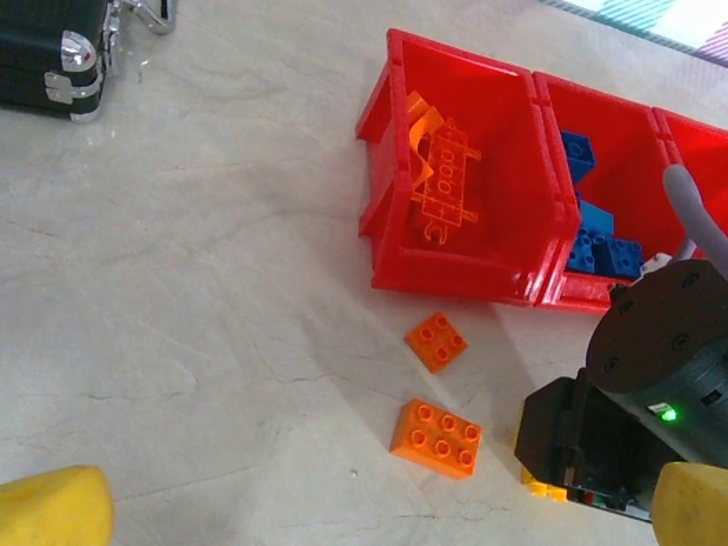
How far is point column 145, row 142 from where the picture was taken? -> 368mm
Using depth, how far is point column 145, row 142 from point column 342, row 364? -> 199mm
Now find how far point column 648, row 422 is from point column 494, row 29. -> 503mm
